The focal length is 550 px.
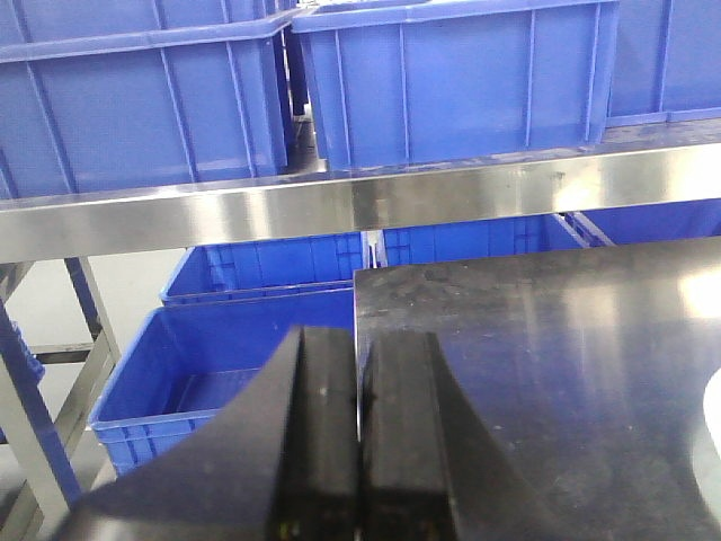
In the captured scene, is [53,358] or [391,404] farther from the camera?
[53,358]

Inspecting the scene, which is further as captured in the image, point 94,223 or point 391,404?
point 94,223

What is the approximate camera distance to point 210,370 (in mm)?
1171

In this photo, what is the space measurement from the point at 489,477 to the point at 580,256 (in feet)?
1.805

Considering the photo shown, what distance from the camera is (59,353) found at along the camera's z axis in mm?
1632

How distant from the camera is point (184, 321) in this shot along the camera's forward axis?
1.130 meters

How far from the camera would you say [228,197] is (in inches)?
22.63

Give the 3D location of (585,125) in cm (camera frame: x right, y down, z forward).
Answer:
(26.5, -13.4, 62.2)

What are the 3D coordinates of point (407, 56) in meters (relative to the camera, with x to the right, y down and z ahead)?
(0.063, -0.196, 0.578)

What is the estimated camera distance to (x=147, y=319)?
3.571ft

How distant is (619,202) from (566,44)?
0.174m

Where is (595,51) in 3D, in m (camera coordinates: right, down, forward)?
(0.263, -0.206, 0.591)

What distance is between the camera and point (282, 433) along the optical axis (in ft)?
0.249

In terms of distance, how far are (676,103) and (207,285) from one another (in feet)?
3.576

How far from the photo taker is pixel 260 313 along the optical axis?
1.124 meters

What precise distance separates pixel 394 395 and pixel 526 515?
0.094 feet

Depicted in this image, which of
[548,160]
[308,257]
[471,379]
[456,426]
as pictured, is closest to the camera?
[456,426]

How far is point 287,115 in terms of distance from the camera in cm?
65.9

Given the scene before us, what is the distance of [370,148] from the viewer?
61.2cm

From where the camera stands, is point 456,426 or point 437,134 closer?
point 456,426

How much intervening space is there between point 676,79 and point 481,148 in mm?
280

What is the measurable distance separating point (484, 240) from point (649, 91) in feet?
2.242

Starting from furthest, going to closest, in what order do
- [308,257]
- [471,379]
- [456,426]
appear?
[308,257] → [471,379] → [456,426]
